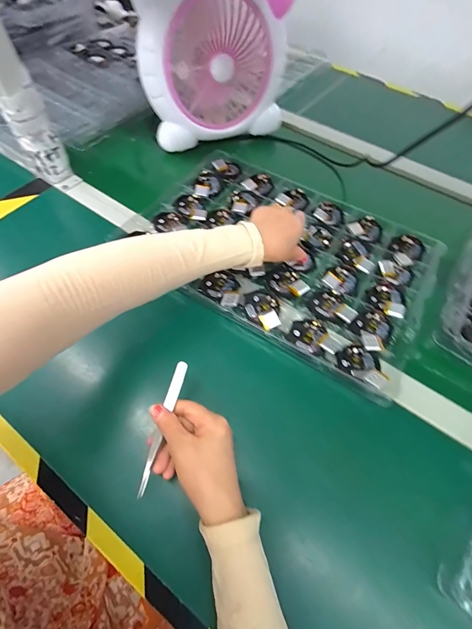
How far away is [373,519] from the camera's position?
37.9 centimetres

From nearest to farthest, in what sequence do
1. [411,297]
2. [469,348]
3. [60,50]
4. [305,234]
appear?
[469,348]
[411,297]
[305,234]
[60,50]

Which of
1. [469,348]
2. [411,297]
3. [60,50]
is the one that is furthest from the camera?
[60,50]

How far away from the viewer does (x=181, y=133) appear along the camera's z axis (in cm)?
57.8

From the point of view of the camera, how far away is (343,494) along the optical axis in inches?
16.28

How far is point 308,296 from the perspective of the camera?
0.428 m

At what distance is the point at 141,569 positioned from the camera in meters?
0.278

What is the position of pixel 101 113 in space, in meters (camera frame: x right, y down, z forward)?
(-0.272, -0.408, 0.617)

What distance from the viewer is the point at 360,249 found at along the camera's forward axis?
18.74 inches

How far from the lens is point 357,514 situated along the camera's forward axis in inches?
15.45

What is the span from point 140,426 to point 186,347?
0.448 feet

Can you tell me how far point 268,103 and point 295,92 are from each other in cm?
25.0

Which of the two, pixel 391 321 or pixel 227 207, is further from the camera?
pixel 227 207

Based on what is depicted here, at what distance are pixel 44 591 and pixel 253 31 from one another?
83.5 cm

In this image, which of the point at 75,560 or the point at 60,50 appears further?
the point at 60,50

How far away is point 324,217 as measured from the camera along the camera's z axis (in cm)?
51.4

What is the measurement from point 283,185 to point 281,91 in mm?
333

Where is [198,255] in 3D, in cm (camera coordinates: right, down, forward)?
(-3.9, -6.1, 31.5)

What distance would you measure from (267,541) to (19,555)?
1.031ft

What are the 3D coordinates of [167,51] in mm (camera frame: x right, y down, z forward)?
(-109, -419, 484)

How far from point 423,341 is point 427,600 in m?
0.293

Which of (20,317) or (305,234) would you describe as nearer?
(20,317)

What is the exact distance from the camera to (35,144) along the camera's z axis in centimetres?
47.6
